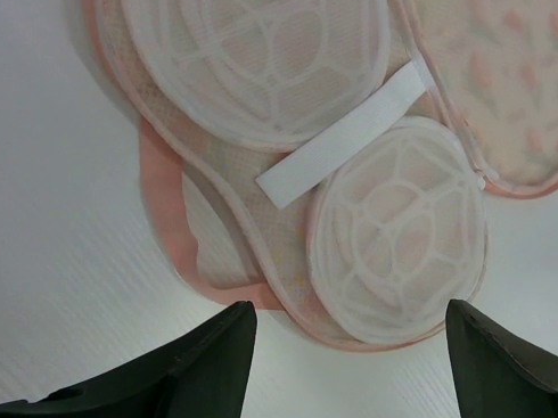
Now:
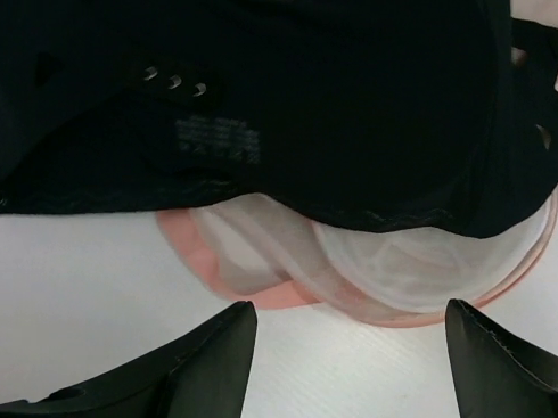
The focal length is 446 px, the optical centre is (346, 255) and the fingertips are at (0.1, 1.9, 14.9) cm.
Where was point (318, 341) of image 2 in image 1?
[267, 348]
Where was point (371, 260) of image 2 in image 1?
[340, 284]
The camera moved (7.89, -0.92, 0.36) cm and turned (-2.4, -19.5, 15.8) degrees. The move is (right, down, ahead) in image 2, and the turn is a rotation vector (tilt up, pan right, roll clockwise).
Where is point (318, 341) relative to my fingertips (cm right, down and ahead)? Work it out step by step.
In image 1: (267, 348)
Lens distortion: small
With the camera's turn undone = (267, 348) rotated by (2.4, 19.5, -15.8) degrees = (444, 326)
Disparity in x = 444 - 318 = 126 px
Pixels from centre = 444 - 346 = 98 px
Depth = (focal length × move right - pixels from centre × move ahead) / disparity = (446 × 7.89 - 98 × 0.36) / 126 = (3518.94 - 35.28) / 126 = 3483.66 / 126 = 27.6 cm
Right of the camera = (x - centre x) × depth / focal length = (318 - 346) × 27.6 / 446 = -1.7 cm
Down from the camera = (y - centre y) × depth / focal length = (341 - 255) × 27.6 / 446 = 5.3 cm
From the fingertips = (right, down, depth) - fingertips = (-1.7, 5.3, 27.6) - (0.1, 1.9, 14.9) = (-1.8, 3.4, 12.7) cm
Between the fingers? no
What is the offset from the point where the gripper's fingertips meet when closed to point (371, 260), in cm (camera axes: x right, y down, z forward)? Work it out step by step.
In image 1: (340, 284)
Lens distortion: small
With the camera's turn undone = (340, 284) rotated by (2.4, 19.5, -15.8) degrees = (501, 245)
Disparity in x = 501 - 371 = 130 px
Pixels from centre = 501 - 346 = 155 px
Depth = (focal length × move right - pixels from centre × move ahead) / disparity = (446 × 7.89 - 155 × 0.36) / 130 = (3518.94 - 55.8) / 130 = 3463.14 / 130 = 26.6 cm
Right of the camera = (x - centre x) × depth / focal length = (371 - 346) × 26.6 / 446 = 1.5 cm
Down from the camera = (y - centre y) × depth / focal length = (260 - 255) × 26.6 / 446 = 0.3 cm
From the fingertips = (right, down, depth) - fingertips = (1.5, 0.3, 26.6) - (0.1, 1.9, 14.9) = (1.4, -1.6, 11.7) cm
Between the fingers? no
